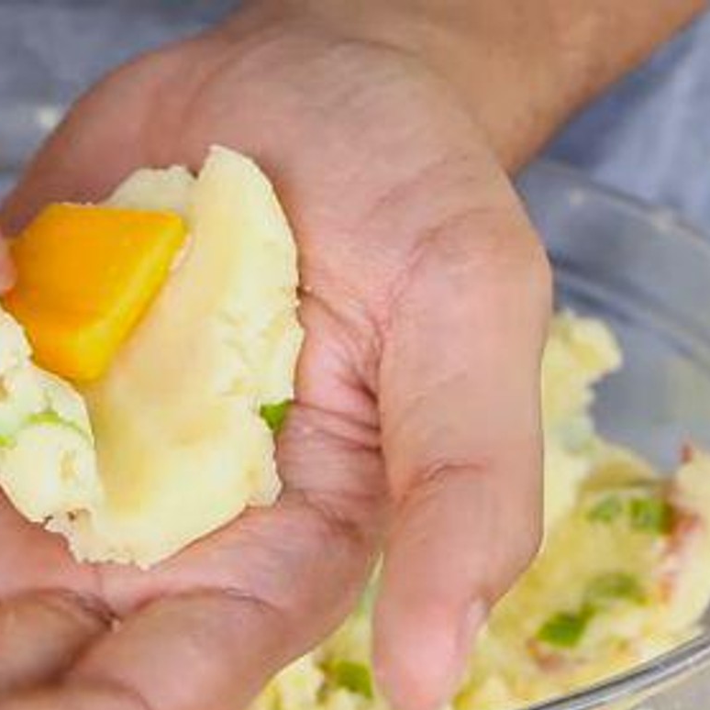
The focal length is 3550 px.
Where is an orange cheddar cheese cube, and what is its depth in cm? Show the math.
Location: (88, 282)
Edge pixels: (34, 357), (142, 211)
Size in pixels = √((142 - 34)² + (357 - 211)²) = 182 px
Real size ≈ 2.6 cm
Distance = focal length · real size / size in pixels = 3550 · 2.6 / 182 = 50.7 cm
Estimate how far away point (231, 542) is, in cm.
49.9
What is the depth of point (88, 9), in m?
0.704
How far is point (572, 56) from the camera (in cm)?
64.4
